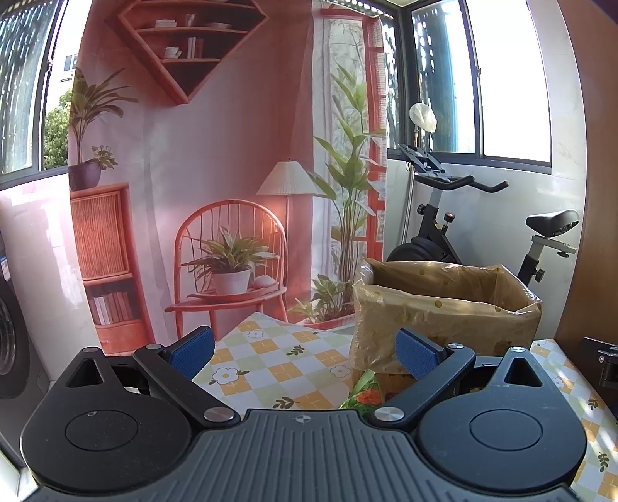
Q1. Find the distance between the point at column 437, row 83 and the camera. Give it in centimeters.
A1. About 153.3 cm.

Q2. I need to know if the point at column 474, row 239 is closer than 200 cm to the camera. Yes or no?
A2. Yes.

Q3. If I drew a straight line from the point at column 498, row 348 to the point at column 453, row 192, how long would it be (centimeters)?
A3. About 135.4 cm.

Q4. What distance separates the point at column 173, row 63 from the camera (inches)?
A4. About 27.1 in.

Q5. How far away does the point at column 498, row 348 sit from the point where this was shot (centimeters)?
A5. About 34.6 cm.

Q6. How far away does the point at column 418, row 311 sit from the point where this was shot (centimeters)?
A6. About 37.3 cm.

